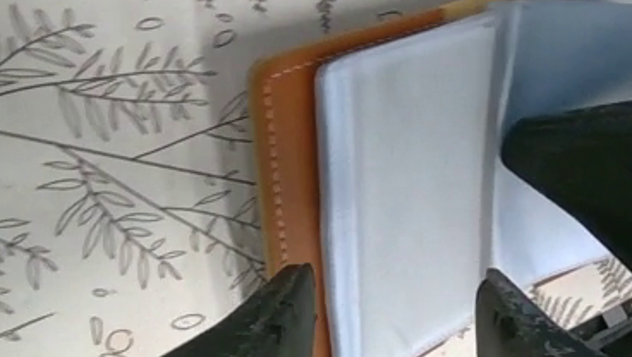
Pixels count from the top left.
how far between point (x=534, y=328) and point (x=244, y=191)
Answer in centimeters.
About 9.2 cm.

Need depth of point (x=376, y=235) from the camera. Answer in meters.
Somewhere near 0.192 m.

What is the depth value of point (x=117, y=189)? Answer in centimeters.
That's 16.2 cm.

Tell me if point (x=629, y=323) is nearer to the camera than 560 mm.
yes

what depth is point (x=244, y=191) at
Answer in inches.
7.0 in, roughly.

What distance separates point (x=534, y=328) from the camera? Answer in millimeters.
Roughly 102 mm.

